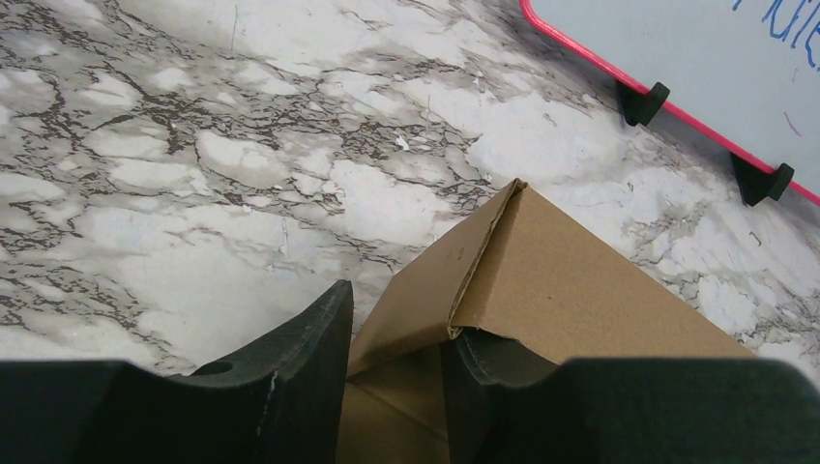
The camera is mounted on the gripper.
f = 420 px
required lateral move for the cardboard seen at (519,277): Right
